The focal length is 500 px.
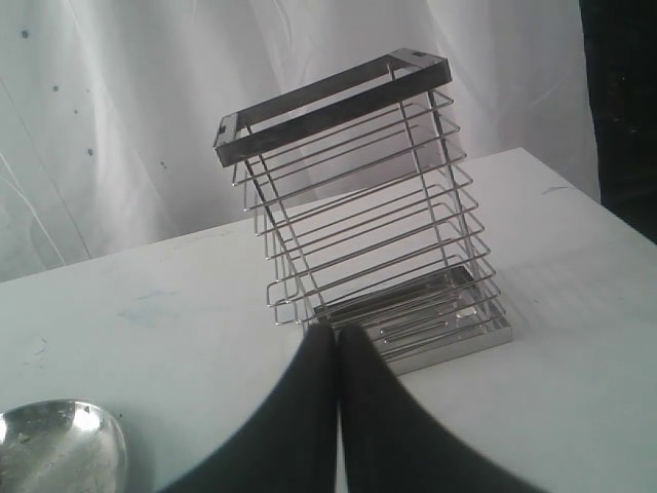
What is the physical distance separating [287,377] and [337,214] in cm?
58.5

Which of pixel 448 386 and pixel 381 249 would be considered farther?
pixel 381 249

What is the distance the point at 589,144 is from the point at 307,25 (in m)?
0.469

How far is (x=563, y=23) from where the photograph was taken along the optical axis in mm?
719

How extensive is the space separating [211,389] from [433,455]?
0.394 m

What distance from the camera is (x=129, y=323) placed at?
564 mm

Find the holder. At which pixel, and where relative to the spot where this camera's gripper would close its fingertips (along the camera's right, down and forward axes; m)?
[359,216], offset (0.040, -0.045, 0.527)

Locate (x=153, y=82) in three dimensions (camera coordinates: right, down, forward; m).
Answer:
(-0.247, -0.203, 0.724)

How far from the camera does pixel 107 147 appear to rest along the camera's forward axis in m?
0.760

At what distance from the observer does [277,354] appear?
0.447m

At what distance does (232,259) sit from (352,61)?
32.9 centimetres

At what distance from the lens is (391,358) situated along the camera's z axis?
39.6 centimetres

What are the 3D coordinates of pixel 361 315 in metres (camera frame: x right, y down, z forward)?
(0.031, 0.082, 0.457)

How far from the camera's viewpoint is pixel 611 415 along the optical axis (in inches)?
12.42

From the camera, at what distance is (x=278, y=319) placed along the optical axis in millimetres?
494

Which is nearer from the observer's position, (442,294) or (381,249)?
(442,294)

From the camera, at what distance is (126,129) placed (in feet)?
2.459

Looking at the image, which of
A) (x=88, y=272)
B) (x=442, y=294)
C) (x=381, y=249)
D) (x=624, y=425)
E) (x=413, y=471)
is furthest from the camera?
(x=88, y=272)
